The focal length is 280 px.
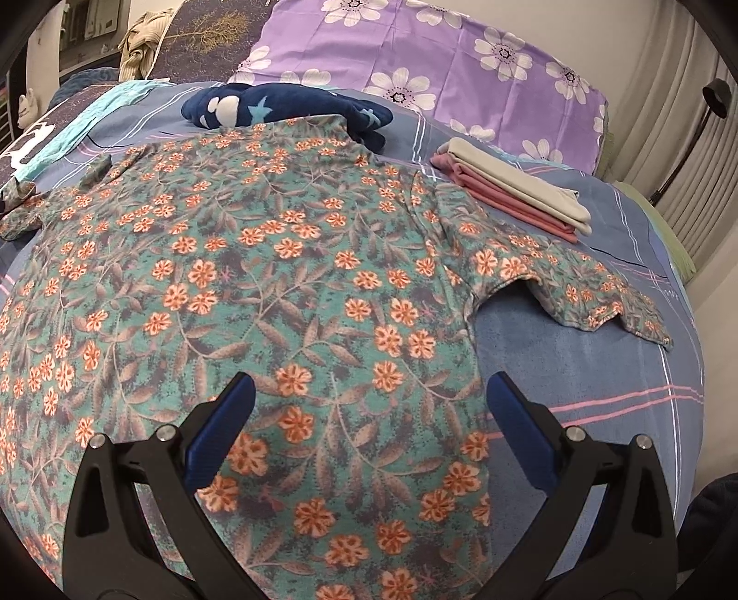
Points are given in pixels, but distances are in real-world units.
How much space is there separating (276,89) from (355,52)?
2.110ft

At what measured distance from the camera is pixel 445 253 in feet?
0.714

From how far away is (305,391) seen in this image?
136mm

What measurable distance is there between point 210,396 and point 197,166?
0.252 metres

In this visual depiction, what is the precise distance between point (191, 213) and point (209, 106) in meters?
0.336

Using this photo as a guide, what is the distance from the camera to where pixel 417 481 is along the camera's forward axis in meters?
0.117

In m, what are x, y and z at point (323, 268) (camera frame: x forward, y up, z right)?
(0.191, 0.017, -0.031)

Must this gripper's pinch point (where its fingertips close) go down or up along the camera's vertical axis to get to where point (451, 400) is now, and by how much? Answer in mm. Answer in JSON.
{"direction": "down", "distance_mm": 24}

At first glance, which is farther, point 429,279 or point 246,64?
point 246,64

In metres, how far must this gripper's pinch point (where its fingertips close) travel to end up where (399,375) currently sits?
0.031

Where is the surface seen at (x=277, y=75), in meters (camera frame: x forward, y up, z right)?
(0.718, 0.737, -0.308)

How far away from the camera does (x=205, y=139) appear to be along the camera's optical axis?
0.926 ft

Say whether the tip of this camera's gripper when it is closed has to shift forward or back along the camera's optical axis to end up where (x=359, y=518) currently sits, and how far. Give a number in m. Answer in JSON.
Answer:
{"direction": "back", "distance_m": 0.030}

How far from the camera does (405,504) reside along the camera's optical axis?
0.109 m

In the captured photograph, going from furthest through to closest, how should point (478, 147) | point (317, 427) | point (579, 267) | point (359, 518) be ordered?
1. point (478, 147)
2. point (579, 267)
3. point (317, 427)
4. point (359, 518)

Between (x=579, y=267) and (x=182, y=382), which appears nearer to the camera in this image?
(x=182, y=382)

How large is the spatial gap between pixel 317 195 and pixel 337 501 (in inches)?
9.30

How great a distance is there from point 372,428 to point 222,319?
0.101m

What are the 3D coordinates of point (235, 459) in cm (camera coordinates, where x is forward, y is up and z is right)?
(10.1, -7.5, -6.0)

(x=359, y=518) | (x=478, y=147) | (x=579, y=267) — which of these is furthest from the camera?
(x=478, y=147)

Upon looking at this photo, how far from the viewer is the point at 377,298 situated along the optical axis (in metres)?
0.185

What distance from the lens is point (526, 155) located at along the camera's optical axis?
2.699 feet

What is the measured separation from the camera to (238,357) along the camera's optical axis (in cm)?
13.5

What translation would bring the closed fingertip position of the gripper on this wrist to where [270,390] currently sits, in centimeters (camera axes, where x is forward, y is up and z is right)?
(0.0, -1.2, -5.0)

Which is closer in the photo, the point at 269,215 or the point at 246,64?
the point at 269,215

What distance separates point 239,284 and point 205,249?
0.044 metres

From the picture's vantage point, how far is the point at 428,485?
11.6 cm
